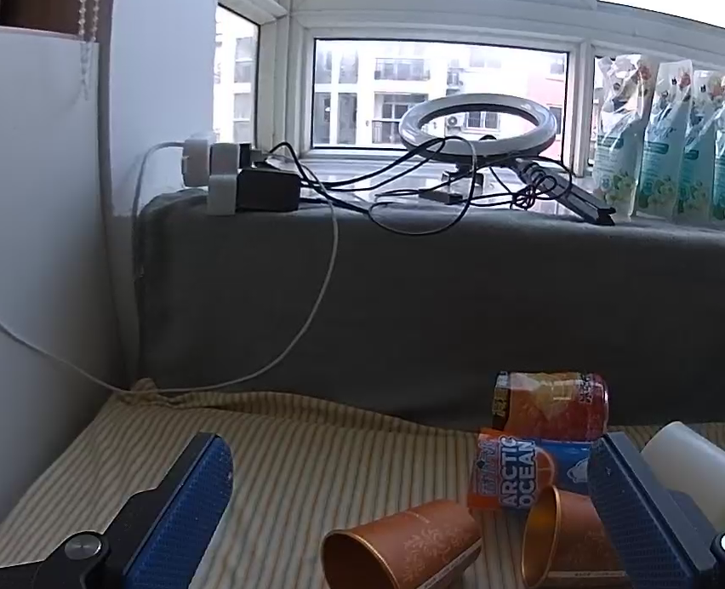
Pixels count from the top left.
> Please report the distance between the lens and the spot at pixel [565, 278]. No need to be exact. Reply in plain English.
The distance between the lens and the spot at pixel [565, 278] is 19 inches.
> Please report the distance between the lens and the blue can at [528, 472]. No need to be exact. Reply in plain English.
The distance between the lens and the blue can at [528, 472] is 13 inches.
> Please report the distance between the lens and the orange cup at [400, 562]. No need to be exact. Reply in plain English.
The distance between the lens and the orange cup at [400, 562] is 10 inches.
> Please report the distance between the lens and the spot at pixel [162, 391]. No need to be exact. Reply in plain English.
The distance between the lens and the spot at pixel [162, 391] is 21 inches.
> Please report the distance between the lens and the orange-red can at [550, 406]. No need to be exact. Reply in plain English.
The distance between the lens and the orange-red can at [550, 406] is 15 inches.
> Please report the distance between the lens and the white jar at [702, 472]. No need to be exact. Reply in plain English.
The distance between the lens and the white jar at [702, 472] is 12 inches.
